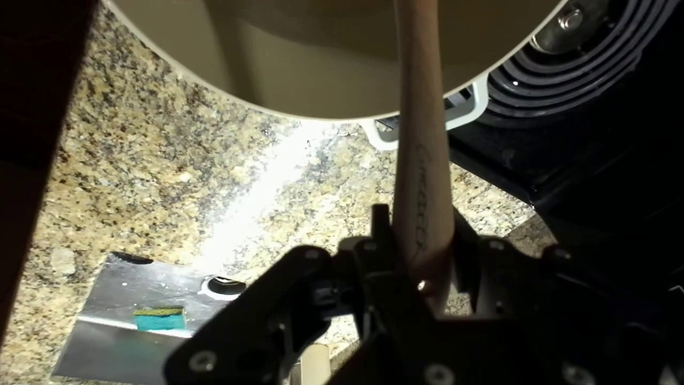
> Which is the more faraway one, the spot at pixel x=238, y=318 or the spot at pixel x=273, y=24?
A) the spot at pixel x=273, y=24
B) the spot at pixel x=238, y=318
A)
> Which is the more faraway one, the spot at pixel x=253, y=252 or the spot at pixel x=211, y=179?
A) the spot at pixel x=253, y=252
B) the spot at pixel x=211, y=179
A)
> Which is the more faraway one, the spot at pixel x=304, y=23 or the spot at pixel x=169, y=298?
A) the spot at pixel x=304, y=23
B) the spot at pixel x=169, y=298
B)
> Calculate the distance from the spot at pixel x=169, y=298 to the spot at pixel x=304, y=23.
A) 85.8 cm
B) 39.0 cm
A)
